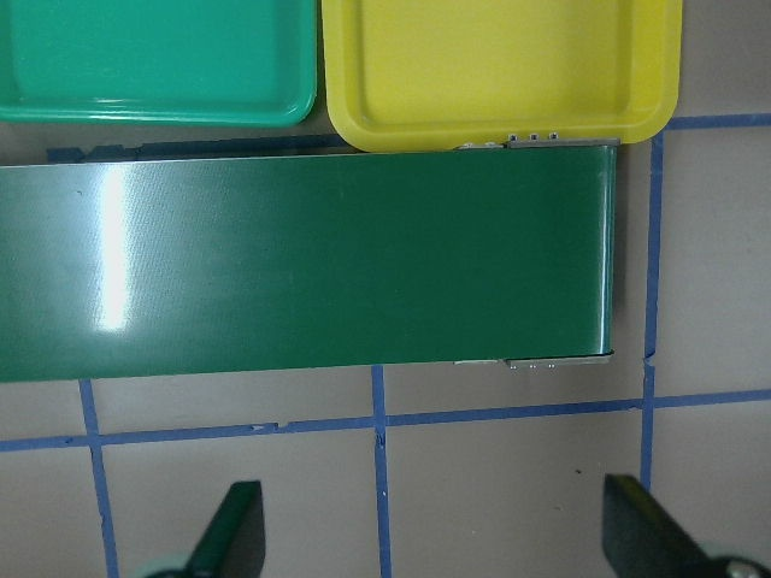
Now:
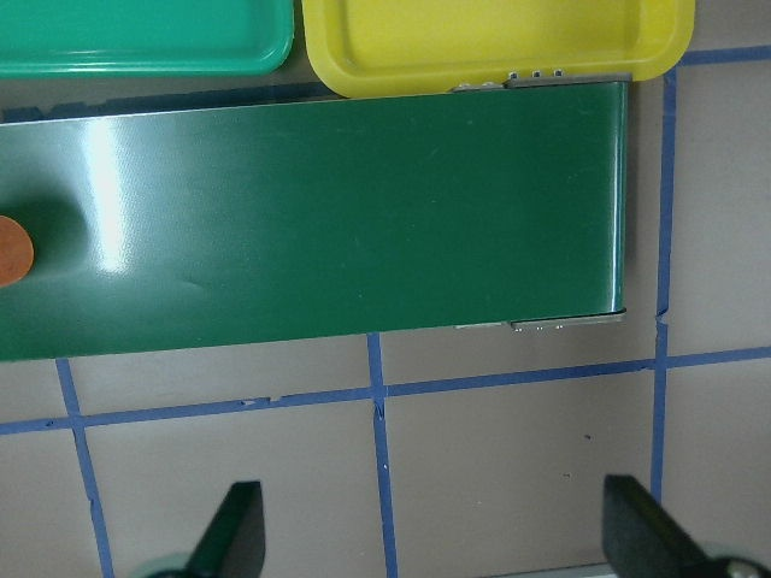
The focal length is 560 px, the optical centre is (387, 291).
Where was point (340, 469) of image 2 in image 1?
[341, 494]
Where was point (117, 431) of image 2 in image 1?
[132, 450]
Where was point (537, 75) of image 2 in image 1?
[534, 137]
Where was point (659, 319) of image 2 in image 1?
[647, 362]
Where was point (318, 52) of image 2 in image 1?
[337, 109]
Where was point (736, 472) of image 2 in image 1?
[720, 511]
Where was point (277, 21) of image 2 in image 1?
[301, 80]
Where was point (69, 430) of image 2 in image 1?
[87, 448]
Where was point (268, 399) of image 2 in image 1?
[275, 424]
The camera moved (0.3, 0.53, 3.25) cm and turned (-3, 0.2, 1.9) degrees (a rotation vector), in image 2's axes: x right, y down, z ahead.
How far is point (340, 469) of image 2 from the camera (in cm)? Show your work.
Same point in image 1: (341, 494)
Lens distortion: small
With the camera's turn undone = (341, 494) rotated by (3, -0.2, -1.9) degrees = (346, 463)
Shift in x = 346 - 340 = 6 px, too small to triangulate
Depth by eye ≈ 47.6 cm
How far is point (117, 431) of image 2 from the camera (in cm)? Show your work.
Same point in image 1: (132, 450)
Lens distortion: small
With the camera's turn undone = (132, 450) rotated by (3, -0.2, -1.9) degrees = (138, 427)
Shift in x = 138 - 117 = 21 px
Pixels from centre = 138 - 387 = -249 px
Depth = (focal length × move right - pixels from centre × move ahead) / shift = (560 × 0.3 - (-249) × 3.25) / 21 = (168 - (-809.25)) / 21 = 977.25 / 21 = 46.5 cm
